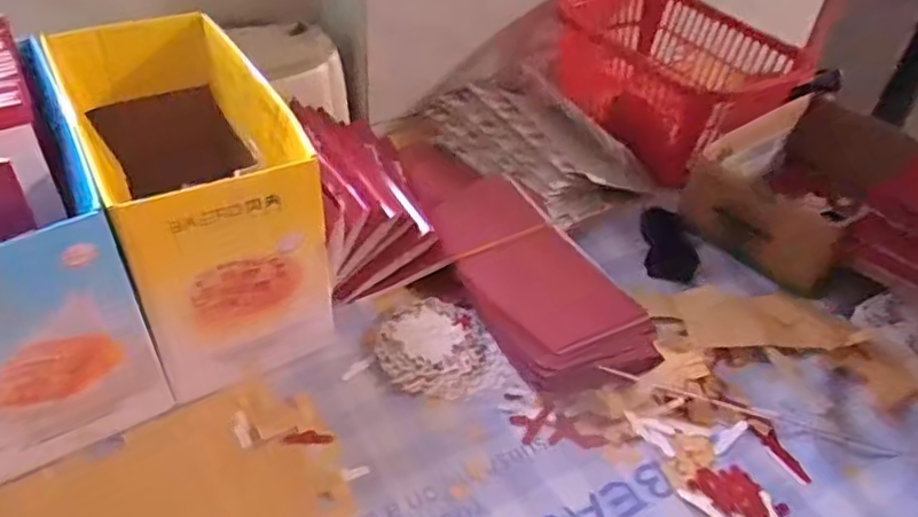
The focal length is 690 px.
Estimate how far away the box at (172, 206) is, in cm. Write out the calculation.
Edge pixels: (135, 20), (271, 369)
Physical size ≈ 25.5 cm
Size in pixels = √((271 − 135)² + (369 − 20)²) = 375 px
Distance = focal length × physical size ÷ size in pixels = 690 × 25.5 ÷ 375 = 46.9 cm
